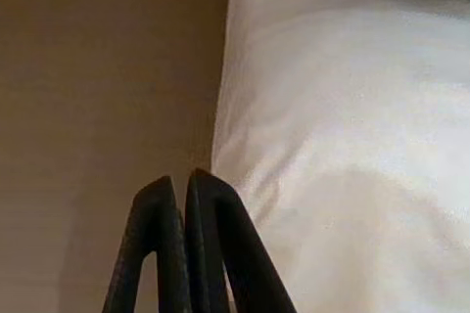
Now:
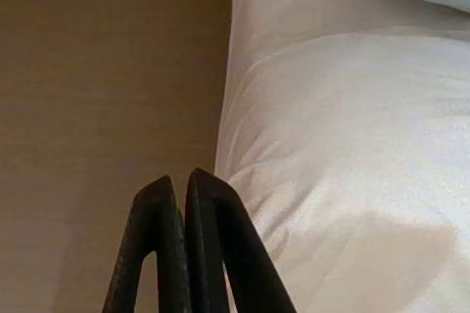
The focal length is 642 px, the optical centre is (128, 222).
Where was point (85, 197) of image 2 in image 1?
[89, 183]
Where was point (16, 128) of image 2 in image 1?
[21, 119]
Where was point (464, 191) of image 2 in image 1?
[439, 147]
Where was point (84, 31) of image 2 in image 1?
[87, 26]
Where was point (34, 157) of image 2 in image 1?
[39, 147]
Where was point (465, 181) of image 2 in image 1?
[440, 138]
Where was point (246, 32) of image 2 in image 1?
[241, 13]
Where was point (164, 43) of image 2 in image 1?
[165, 37]
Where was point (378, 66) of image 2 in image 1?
[361, 37]
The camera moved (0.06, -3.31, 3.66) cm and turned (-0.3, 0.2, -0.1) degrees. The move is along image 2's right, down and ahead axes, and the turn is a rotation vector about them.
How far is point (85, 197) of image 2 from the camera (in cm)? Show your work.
In image 1: (89, 183)
Lens distortion: small
With the camera's turn undone = (89, 183) rotated by (0.3, -0.2, 0.1) degrees = (87, 180)
Parallax in y = 180 − 197 = -17 px
Pixels from centre = 180 − 222 = -42 px
Depth = (focal length × move down − pixels from centre × move ahead) / parallax = (642 × (-3.31) − (-42) × 3.66) / (-17) = (-2125.02 − (-153.72)) / (-17) = -1971.3 / (-17) = 116.0 cm
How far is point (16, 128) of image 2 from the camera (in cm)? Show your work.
In image 1: (21, 119)
Lens distortion: small
With the camera's turn undone = (21, 119) rotated by (0.3, -0.2, 0.1) degrees = (19, 115)
Parallax in y = 115 − 128 = -13 px
Pixels from centre = 115 − 222 = -107 px
Depth = (focal length × move down − pixels from centre × move ahead) / parallax = (642 × (-3.31) − (-107) × 3.66) / (-13) = (-2125.02 − (-391.62)) / (-13) = -1733.4 / (-13) = 133.3 cm
